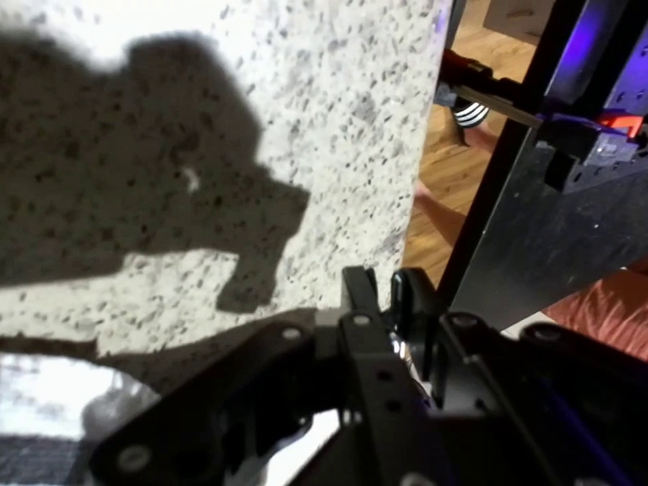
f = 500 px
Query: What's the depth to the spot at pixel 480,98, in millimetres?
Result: 277
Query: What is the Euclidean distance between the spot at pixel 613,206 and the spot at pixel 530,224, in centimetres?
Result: 13.1
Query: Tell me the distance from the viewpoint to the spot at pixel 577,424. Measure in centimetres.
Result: 8.6
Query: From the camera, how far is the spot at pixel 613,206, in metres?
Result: 0.431
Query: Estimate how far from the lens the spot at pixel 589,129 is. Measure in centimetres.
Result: 23.3
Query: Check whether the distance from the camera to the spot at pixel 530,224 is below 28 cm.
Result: no
